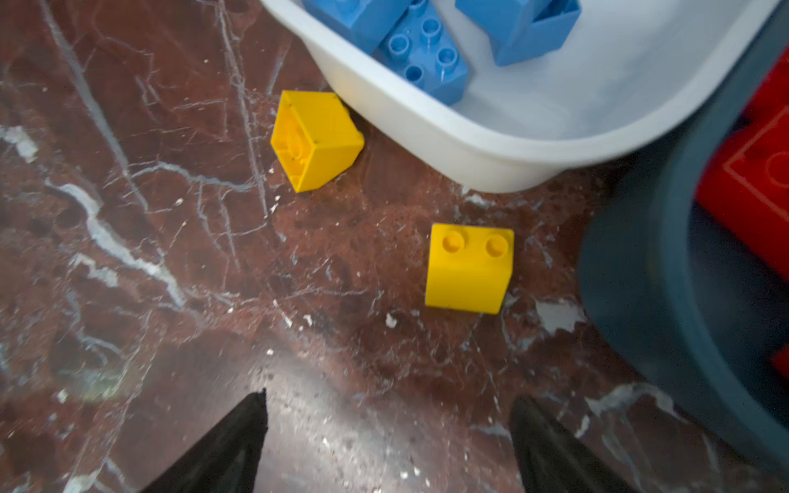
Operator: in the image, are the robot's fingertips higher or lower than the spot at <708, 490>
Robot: higher
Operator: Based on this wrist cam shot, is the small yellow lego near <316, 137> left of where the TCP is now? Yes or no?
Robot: yes
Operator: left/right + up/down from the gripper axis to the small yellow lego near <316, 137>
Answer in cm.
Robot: left 3 centimetres / up 7 centimetres
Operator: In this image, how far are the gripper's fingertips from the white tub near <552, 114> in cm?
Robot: 14 centimetres
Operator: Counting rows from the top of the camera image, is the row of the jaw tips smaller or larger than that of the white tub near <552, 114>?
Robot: larger
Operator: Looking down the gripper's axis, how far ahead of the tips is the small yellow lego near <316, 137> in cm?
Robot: 7 centimetres
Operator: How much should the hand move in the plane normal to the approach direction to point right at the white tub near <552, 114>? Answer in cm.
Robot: right 8 centimetres / up 8 centimetres
